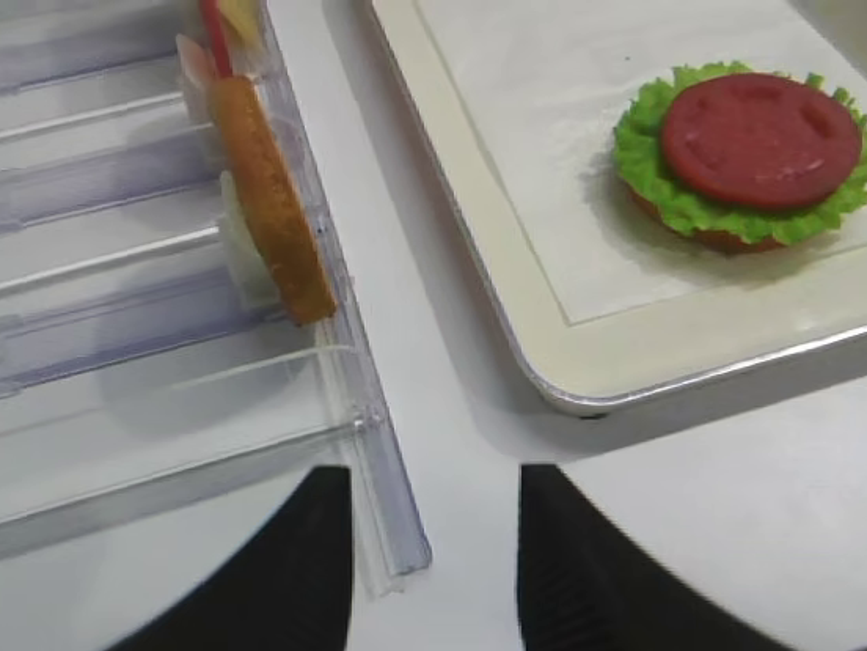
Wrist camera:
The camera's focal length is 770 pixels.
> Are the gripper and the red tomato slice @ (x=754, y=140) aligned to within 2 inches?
nope
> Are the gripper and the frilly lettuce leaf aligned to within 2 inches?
nope
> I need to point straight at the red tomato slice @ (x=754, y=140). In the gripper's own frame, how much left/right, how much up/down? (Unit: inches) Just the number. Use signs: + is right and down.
[5.8, -1.1]
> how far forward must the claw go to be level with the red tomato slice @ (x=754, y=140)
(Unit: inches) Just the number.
9.9
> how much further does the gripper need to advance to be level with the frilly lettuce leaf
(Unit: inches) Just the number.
9.1
